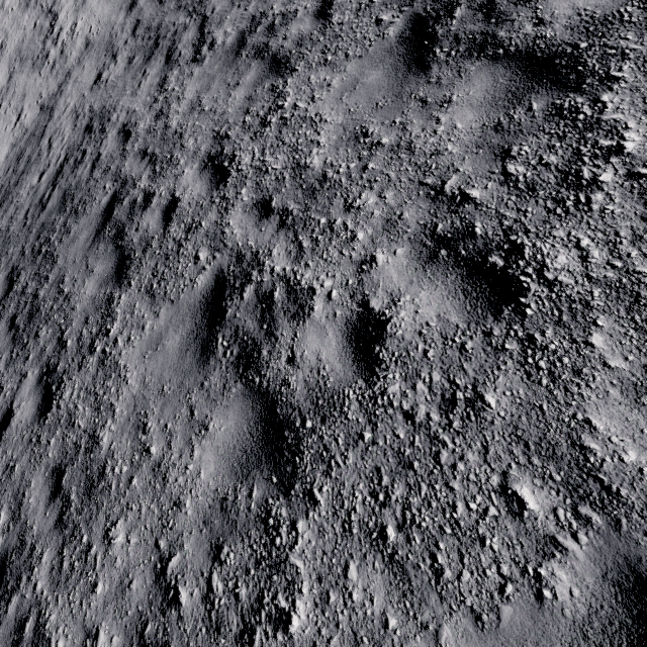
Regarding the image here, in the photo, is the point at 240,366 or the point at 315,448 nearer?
the point at 315,448

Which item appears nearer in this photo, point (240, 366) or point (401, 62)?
point (240, 366)

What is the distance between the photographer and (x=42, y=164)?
923 cm

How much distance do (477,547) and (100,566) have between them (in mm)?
3407

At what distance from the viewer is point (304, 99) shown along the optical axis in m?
4.56

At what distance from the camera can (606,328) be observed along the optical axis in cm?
202

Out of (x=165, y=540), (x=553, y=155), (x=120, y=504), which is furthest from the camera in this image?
(x=120, y=504)

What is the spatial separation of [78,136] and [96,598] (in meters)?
10.5

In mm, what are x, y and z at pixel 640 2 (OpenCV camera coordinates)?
(2738, -2773, 2795)

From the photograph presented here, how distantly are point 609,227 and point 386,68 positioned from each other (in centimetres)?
330

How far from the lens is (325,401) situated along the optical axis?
8.82ft

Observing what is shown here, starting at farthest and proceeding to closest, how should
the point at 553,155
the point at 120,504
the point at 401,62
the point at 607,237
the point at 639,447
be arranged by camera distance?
the point at 401,62, the point at 120,504, the point at 553,155, the point at 607,237, the point at 639,447

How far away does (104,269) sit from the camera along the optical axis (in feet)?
17.5

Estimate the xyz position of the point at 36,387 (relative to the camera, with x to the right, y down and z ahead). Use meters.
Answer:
(-4.33, 0.97, 4.89)

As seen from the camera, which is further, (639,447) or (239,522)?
(239,522)

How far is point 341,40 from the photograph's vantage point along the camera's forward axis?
4.71m

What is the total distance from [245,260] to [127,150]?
5232 millimetres

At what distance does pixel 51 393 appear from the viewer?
465cm

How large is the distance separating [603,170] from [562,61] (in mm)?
1344

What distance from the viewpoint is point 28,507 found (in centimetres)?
390

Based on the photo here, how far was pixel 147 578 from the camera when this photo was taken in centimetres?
281

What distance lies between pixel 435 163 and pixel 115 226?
5457 mm

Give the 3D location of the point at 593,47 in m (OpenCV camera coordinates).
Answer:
(2.37, -2.42, 2.83)
